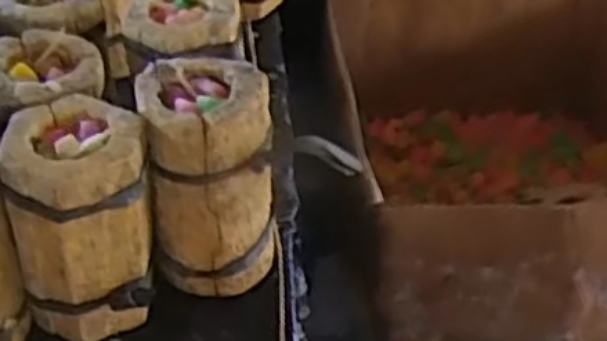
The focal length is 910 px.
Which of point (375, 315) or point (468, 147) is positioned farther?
point (468, 147)

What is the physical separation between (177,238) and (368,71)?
0.531 m

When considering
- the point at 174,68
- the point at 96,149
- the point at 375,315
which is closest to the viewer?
the point at 96,149

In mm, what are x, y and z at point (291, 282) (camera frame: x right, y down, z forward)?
(-10, 87, 707)

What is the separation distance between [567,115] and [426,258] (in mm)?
463

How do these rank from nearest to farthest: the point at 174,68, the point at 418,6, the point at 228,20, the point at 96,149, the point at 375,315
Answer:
the point at 96,149, the point at 174,68, the point at 228,20, the point at 375,315, the point at 418,6

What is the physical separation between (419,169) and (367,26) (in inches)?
7.98

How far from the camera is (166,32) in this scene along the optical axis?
69.1 cm

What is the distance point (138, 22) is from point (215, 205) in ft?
0.539

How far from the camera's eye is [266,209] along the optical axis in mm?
671

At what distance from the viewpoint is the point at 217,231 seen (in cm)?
64.5

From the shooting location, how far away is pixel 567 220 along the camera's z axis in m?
0.811

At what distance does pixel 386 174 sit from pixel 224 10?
1.644 ft

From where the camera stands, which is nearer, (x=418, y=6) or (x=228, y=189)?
(x=228, y=189)

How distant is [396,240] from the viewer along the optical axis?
0.822 meters

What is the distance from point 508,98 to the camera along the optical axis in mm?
1207

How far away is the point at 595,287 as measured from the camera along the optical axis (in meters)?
0.846

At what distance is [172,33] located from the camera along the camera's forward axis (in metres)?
0.689

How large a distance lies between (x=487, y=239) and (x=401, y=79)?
382 millimetres

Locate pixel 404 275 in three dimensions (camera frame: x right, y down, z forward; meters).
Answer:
(0.092, 0.096, 0.842)

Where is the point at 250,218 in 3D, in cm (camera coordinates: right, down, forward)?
(-3.9, 3.5, 66.7)

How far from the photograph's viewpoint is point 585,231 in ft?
2.680

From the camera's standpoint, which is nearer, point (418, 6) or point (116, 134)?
point (116, 134)
